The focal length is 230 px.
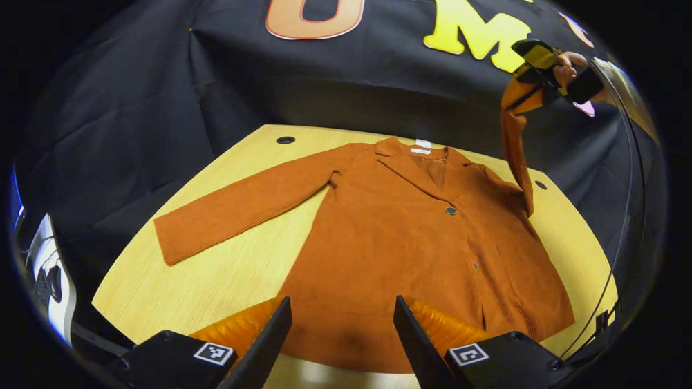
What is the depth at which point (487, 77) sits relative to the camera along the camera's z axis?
0.435 meters

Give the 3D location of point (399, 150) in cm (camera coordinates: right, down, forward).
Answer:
(13.6, -13.0, 54.6)

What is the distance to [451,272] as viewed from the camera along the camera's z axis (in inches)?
10.18

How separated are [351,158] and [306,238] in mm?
271

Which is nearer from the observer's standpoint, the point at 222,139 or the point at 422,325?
the point at 422,325

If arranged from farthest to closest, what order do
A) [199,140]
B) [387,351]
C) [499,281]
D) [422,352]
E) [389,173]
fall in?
[199,140] > [389,173] > [499,281] > [387,351] > [422,352]

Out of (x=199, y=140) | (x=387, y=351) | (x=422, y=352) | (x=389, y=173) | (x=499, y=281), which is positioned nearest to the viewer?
(x=422, y=352)

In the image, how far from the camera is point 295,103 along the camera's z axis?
0.603m

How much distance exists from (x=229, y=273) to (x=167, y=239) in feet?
0.436

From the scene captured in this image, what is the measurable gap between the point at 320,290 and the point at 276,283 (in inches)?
2.14

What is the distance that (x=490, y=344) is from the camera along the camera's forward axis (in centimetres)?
5.7

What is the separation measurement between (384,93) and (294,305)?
0.582 meters

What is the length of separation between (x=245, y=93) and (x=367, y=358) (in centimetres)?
77.5

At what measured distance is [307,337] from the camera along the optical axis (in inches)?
6.94

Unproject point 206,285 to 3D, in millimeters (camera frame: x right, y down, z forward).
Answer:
(-173, 122, 210)

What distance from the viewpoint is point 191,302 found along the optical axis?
0.600 feet

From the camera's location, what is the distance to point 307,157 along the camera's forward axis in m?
0.498

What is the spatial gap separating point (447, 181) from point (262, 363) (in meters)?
0.493

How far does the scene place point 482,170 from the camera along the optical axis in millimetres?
511

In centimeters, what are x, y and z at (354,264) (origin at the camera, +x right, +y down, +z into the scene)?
(1.2, 10.1, 26.9)

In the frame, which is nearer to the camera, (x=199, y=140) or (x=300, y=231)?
(x=300, y=231)

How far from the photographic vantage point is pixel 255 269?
246mm
